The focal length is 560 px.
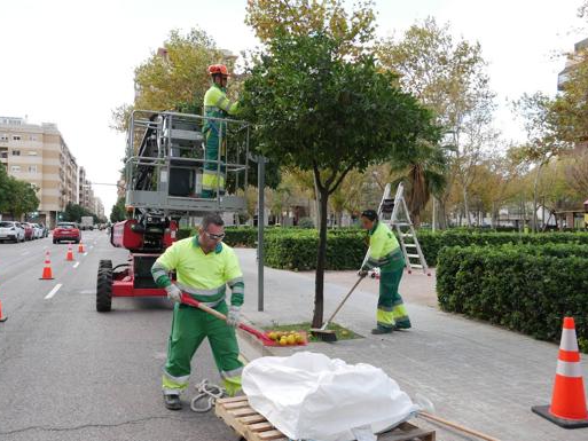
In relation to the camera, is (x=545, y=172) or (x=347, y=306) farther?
(x=545, y=172)

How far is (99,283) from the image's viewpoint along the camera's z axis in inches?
380

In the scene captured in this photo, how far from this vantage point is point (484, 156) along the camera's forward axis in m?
38.0

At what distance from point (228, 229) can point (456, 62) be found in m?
16.1

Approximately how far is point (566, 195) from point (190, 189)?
4645cm

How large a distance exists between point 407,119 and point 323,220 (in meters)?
1.74

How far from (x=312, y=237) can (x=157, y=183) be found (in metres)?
9.69

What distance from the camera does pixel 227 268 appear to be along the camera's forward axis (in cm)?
482

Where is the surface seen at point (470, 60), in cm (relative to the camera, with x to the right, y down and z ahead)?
(783, -713, 2516)

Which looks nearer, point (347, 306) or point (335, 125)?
point (335, 125)

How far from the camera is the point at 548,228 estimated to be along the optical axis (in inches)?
1694

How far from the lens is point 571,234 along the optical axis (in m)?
19.1

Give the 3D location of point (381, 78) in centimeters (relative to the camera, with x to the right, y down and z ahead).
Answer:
(103, -168, 665)

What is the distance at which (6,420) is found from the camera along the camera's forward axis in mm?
4354

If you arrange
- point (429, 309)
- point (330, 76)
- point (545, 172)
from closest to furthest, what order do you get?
point (330, 76), point (429, 309), point (545, 172)

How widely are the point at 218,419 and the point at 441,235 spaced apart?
1616 centimetres

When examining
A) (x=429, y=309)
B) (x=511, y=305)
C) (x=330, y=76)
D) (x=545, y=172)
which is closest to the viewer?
(x=330, y=76)

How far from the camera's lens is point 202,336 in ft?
15.7

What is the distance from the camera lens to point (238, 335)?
25.4 ft

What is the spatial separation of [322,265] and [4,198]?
48.5 meters

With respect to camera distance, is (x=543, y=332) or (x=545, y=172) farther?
(x=545, y=172)

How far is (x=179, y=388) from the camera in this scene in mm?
4716

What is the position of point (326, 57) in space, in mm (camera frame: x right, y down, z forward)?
(373, -1904, 6550)
